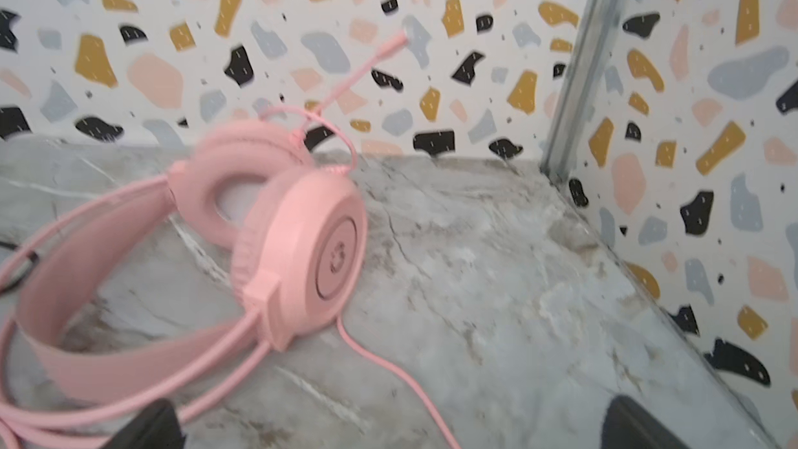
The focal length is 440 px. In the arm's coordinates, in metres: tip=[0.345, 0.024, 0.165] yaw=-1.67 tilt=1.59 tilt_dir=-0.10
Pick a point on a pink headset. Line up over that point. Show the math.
Pink headset: at (293, 230)
Where the gripper would land: below the picture
Gap right in the picture ~ -0.048 m
Gap up in the picture ~ 0.144 m
Picture right, in the arm's axes = (cos(yaw), sin(yaw)) = (cos(-1.67), sin(-1.67)) = (-0.099, -0.995)
Picture up, in the arm's axes = (-sin(yaw), cos(yaw)) = (0.995, -0.099)
Move = gap right * picture right + gap up * picture up = -0.048 * (-0.099, -0.995) + 0.144 * (0.995, -0.099) = (0.148, 0.034) m
New position = tip + move = (0.345, 0.024) + (0.148, 0.034) = (0.493, 0.058) m
Length of the move = sqrt(0.148**2 + 0.034**2) = 0.152 m
Lined up already (within 0.02 m)? 0.152 >= 0.02, so no
